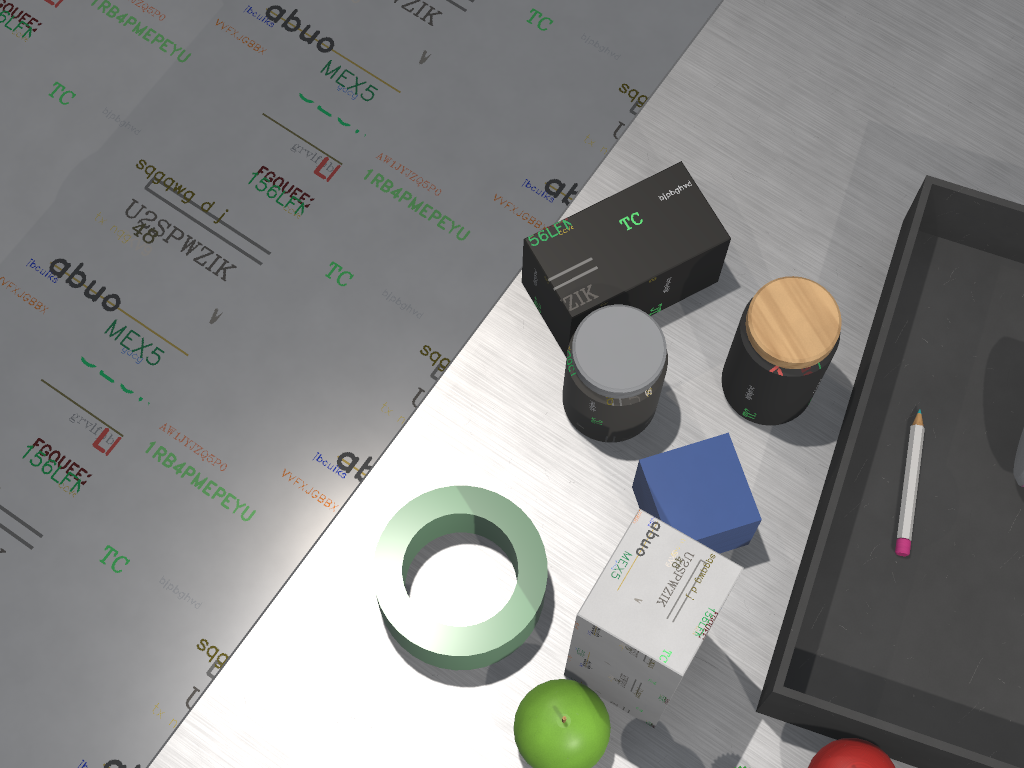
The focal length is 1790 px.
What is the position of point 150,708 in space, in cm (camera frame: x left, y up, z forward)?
(37.0, -33.2, 183.5)

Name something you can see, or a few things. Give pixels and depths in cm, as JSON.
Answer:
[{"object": "block", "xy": [700, 493], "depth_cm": 117.6}, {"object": "box", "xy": [648, 616], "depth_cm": 102.4}]

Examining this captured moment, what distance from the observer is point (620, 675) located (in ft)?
3.611

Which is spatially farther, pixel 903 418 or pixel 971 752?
pixel 903 418

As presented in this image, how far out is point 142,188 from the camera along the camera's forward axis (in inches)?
80.12

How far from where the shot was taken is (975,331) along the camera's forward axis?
1282 mm

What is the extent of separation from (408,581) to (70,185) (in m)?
0.991

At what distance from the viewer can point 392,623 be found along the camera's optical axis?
1.159 metres

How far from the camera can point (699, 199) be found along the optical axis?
1233 millimetres

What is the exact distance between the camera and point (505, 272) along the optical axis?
2.006 metres

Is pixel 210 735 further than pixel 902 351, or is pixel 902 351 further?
pixel 902 351

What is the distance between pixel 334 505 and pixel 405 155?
0.421 m

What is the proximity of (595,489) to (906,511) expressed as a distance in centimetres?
21.3

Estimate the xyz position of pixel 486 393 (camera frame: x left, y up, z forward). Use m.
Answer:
(0.018, -0.007, 1.264)

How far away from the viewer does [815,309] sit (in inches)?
45.43

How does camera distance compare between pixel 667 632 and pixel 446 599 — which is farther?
pixel 446 599

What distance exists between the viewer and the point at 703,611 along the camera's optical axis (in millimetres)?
1025

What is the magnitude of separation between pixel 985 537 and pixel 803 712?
0.636 feet
